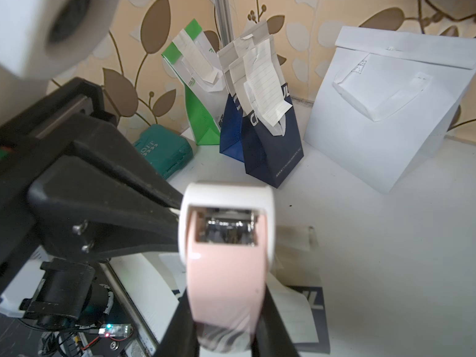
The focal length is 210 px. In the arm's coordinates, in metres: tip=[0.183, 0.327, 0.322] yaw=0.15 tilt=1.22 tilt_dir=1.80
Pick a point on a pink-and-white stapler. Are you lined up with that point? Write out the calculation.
Pink-and-white stapler: at (226, 246)
Going straight down, the gripper lands at: (222, 289)
Error right in the picture: about 0.010 m
Error up in the picture: about 0.000 m
Picture right, in the arm's axes = (cos(yaw), sin(yaw)) = (cos(0.15), sin(0.15)) = (0.989, 0.149)
Picture up, in the arm's axes = (-sin(yaw), cos(yaw)) = (-0.149, 0.989)
Move = error right * picture right + error up * picture up = 0.010 * (0.989, 0.149) + 0.000 * (-0.149, 0.989) = (0.010, 0.001) m
Goal = tip + move = (0.183, 0.327) + (0.010, 0.001) = (0.193, 0.328) m
Distance to move = sqrt(0.010^2 + 0.001^2) = 0.010 m
Lined up (within 0.02 m)? 0.010 < 0.02, so yes
